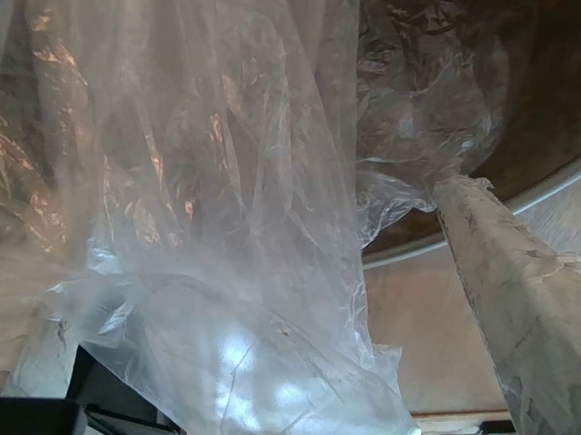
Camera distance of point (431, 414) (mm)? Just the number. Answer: 988
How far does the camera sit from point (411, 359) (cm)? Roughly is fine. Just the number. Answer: 83
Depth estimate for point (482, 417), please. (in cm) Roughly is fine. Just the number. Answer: 100
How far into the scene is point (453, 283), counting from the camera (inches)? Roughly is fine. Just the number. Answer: 27
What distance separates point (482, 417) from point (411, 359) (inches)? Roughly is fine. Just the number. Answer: 12
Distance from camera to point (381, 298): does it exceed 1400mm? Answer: no
